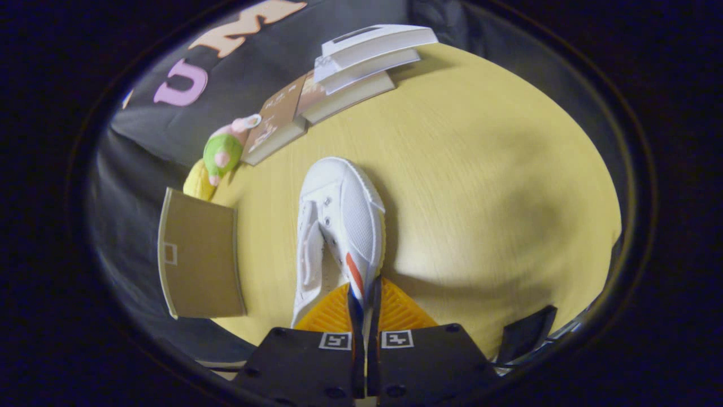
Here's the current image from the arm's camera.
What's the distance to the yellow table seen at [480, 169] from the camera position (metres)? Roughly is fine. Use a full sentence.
The distance from the camera to the yellow table seen at [480, 169] is 0.16 m.

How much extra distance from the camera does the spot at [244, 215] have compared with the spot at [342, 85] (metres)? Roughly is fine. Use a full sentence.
From the viewpoint, the spot at [244, 215] is farther than the spot at [342, 85] by approximately 0.10 m.

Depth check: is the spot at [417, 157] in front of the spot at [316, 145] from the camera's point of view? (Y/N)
Y.

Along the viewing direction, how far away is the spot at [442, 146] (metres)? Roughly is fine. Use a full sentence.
The camera is separated from the spot at [442, 146] by 0.19 m.

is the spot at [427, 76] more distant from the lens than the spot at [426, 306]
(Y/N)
Y.

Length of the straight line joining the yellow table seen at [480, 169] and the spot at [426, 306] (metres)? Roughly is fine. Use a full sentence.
In the real scene, the yellow table seen at [480, 169] and the spot at [426, 306] are separated by 0.17 m, point to point.

